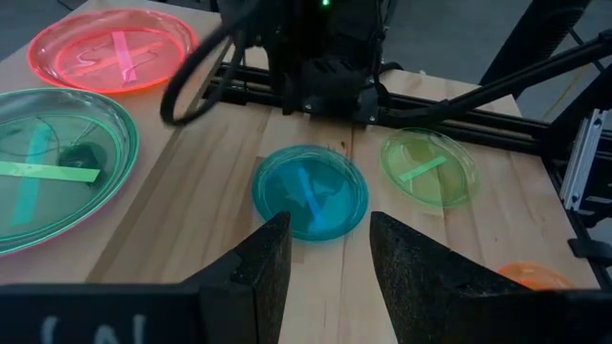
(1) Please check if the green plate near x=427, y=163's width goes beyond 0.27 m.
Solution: No.
